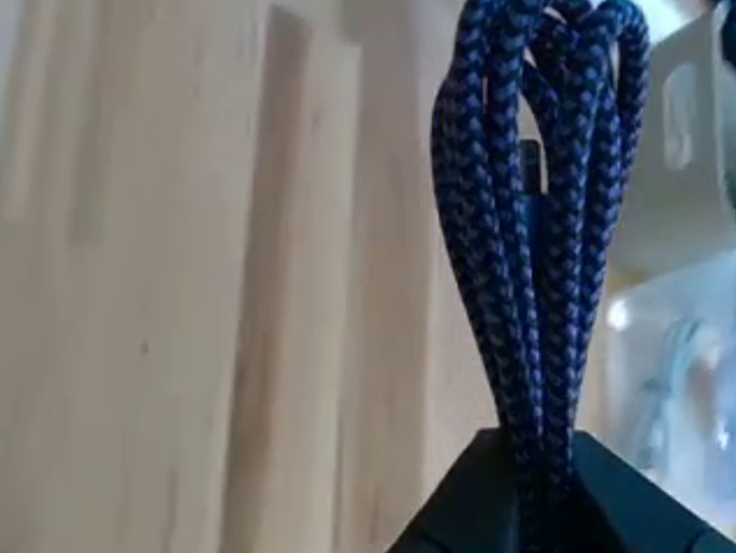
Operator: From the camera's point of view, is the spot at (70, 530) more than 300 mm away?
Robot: no
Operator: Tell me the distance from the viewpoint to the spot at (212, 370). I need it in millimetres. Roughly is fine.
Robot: 249 mm
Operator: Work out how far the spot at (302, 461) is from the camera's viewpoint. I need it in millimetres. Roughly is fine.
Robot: 263 mm
